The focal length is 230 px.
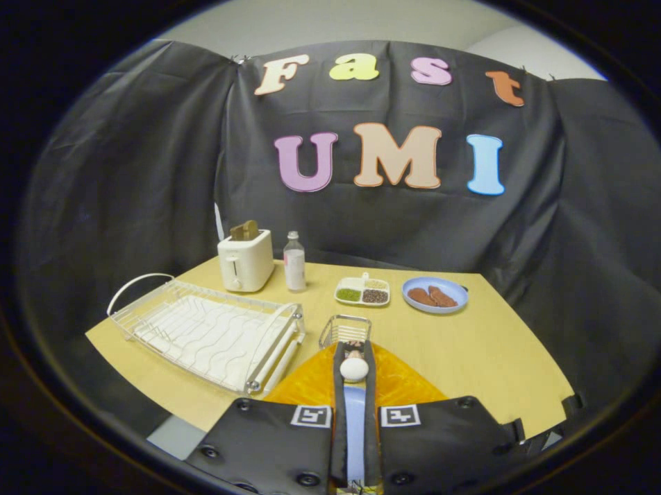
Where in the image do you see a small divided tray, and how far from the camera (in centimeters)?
(363,291), 65.2 centimeters

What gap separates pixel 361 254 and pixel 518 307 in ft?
2.81

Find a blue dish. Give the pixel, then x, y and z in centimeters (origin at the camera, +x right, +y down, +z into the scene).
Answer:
(434,294), at (30.0, 15.8, 59.6)

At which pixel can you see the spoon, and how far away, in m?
[355, 369], 0.100 m

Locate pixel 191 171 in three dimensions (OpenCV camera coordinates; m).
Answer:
(-0.690, -0.426, 0.900)

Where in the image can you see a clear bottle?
(294, 261)

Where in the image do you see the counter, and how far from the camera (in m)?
[498, 344], 0.370 m

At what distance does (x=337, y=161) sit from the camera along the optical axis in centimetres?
90.0

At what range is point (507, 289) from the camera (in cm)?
78.7

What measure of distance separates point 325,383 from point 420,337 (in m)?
0.44

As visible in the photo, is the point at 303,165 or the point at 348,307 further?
the point at 303,165

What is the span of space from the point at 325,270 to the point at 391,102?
864mm

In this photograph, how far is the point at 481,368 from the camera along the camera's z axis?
0.32 metres

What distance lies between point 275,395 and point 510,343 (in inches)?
22.06

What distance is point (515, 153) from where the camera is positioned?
665 mm

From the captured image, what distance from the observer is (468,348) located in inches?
15.14

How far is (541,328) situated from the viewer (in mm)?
626

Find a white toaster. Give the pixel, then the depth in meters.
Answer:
[246, 260], 0.624 meters

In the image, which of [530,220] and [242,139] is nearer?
[530,220]

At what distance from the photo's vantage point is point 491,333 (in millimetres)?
416

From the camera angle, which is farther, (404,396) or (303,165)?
(303,165)

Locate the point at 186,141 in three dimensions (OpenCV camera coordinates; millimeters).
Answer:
(-718, -590, 818)

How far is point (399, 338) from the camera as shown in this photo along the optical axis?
17.74 inches
